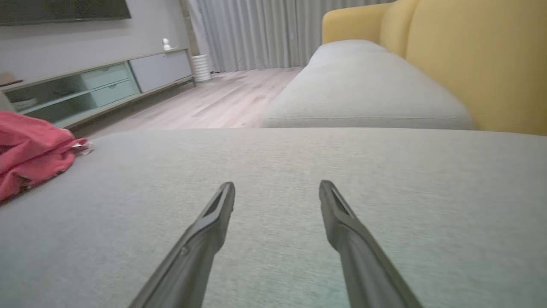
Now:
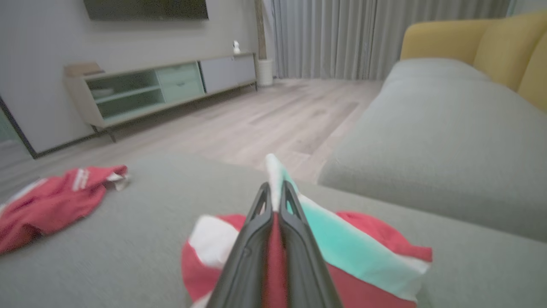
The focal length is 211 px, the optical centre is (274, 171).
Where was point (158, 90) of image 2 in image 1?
[88, 95]
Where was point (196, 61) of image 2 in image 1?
[126, 61]
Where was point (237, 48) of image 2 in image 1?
[167, 45]
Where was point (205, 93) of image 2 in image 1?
[140, 93]
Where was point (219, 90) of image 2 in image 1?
[155, 88]
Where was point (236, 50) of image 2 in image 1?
[167, 47]
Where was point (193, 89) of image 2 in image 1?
[127, 90]
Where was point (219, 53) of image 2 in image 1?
[149, 51]
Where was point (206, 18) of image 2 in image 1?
[128, 16]
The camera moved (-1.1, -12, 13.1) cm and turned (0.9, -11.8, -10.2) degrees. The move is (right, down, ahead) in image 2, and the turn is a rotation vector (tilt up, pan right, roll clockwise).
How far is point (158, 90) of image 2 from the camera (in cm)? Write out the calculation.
In image 1: (88, 95)
Lens distortion: too large to triangulate
Depth by eye ≈ 184.6 cm
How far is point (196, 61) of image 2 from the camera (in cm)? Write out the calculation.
In image 1: (126, 61)
Lens distortion: small
Corrected for the turn = (126, 61) rotated by (-0.9, 11.8, 10.2) degrees = (202, 58)
Disparity in x = 202 - 196 = 6 px, too small to triangulate
Depth by eye ≈ 205.0 cm
